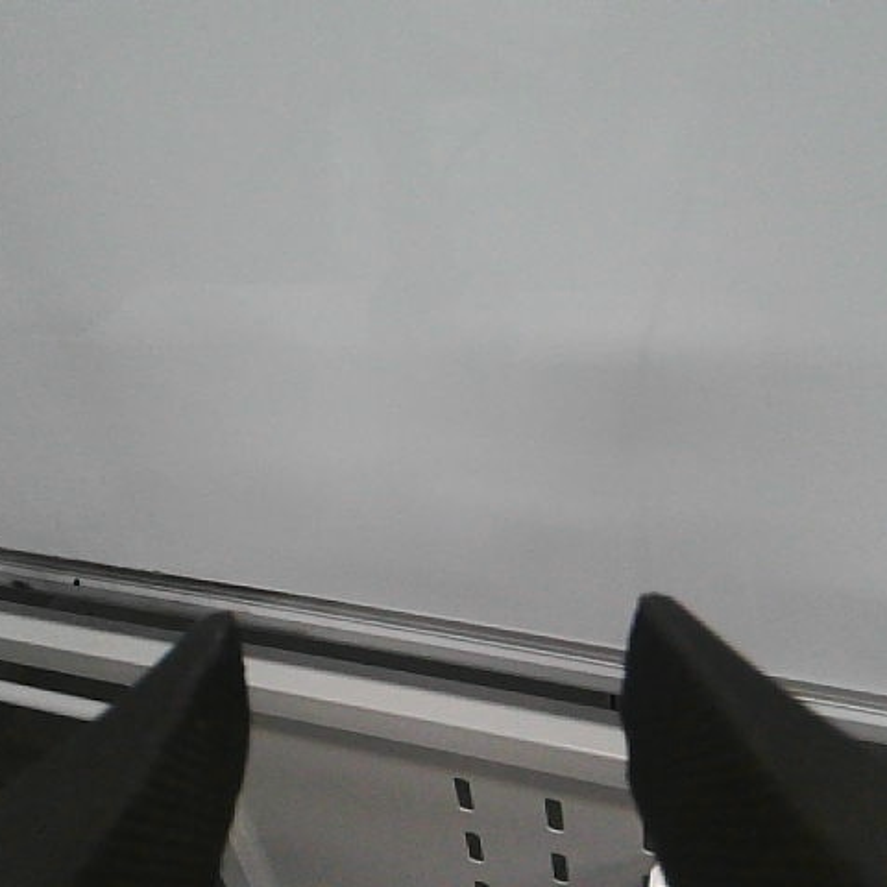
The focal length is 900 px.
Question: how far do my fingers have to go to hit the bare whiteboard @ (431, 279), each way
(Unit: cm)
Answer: left by 0.0; up by 2.3; forward by 13.9

